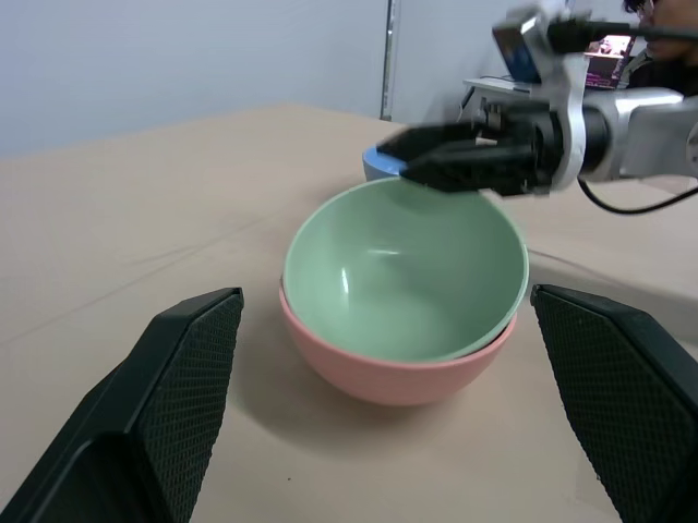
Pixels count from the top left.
Let me check the distance from the spot at pixel x=339, y=305 to the spot at pixel x=154, y=503. Report lengths in cm.
I'd say 21.8 cm.
camera to the spot at pixel x=623, y=400 distance pls
Report lengths in cm.
The spot at pixel x=623, y=400 sits about 6.9 cm away.
Estimate how far from the lens the spot at pixel x=423, y=485 is. Report lengths in cm.
20.4 cm, roughly.
What distance is the spot at pixel x=509, y=59 from the camera at? Report lengths in cm.
27.7 cm.
